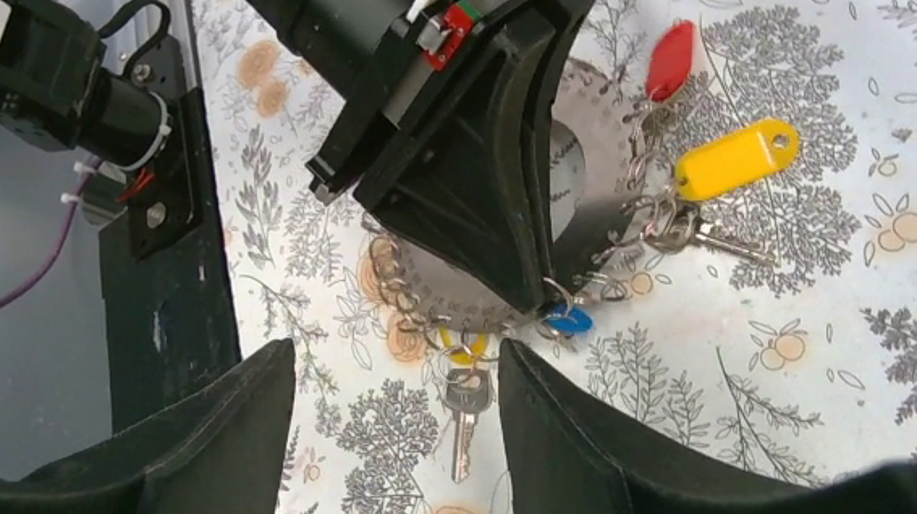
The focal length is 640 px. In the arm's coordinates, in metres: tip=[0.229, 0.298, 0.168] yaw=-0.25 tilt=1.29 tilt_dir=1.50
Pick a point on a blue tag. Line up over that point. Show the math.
Blue tag: pixel (570, 322)
Going straight down, the gripper lands at: (584, 426)
Error right in the image ≈ 0.003 m
Error up in the image ≈ 0.042 m
Image right, in the arm's axes = (cos(yaw), sin(yaw)) = (cos(-0.25), sin(-0.25)) = (0.969, -0.247)
Image up, in the arm's axes = (-sin(yaw), cos(yaw)) = (0.247, 0.969)
Move = error right × image right + error up × image up = 0.003 × (0.969, -0.247) + 0.042 × (0.247, 0.969) = (0.013, 0.040) m
New position = tip + move = (0.229, 0.298) + (0.013, 0.040) = (0.242, 0.338) m
Distance to move = √(0.013² + 0.040²) = 0.042 m
Lined up before moving (within 0.02 m)? 0.042 ≥ 0.02, so no
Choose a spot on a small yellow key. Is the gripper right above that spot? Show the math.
Small yellow key: pixel (752, 152)
Going straight down, the gripper lands at: (584, 426)
Error right in the image ≈ 0.084 m
Error up in the image ≈ 0.105 m
Image right, in the arm's axes = (cos(yaw), sin(yaw)) = (cos(-0.25), sin(-0.25)) = (0.969, -0.247)
Image up, in the arm's axes = (-sin(yaw), cos(yaw)) = (0.247, 0.969)
Move = error right × image right + error up × image up = 0.084 × (0.969, -0.247) + 0.105 × (0.247, 0.969) = (0.107, 0.081) m
New position = tip + move = (0.229, 0.298) + (0.107, 0.081) = (0.336, 0.379) m
Distance to move = √(0.107² + 0.081²) = 0.134 m
Lined up (within 0.02 m)? 0.134 ≥ 0.02, so no
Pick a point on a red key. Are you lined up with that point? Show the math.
Red key: pixel (675, 50)
Going straight down, the gripper lands at: (584, 426)
Error right in the image ≈ 0.063 m
Error up in the image ≈ 0.154 m
Image right, in the arm's axes = (cos(yaw), sin(yaw)) = (cos(-0.25), sin(-0.25)) = (0.969, -0.247)
Image up, in the arm's axes = (-sin(yaw), cos(yaw)) = (0.247, 0.969)
Move = error right × image right + error up × image up = 0.063 × (0.969, -0.247) + 0.154 × (0.247, 0.969) = (0.099, 0.134) m
New position = tip + move = (0.229, 0.298) + (0.099, 0.134) = (0.328, 0.432) m
Distance to move = √(0.099² + 0.134²) = 0.167 m
Lined up (within 0.02 m)? 0.167 ≥ 0.02, so no
